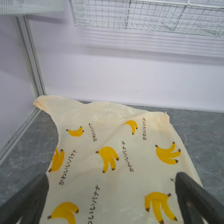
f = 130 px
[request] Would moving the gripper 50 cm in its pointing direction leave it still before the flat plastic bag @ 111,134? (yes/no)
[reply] no
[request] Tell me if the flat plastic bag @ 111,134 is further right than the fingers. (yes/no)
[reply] yes
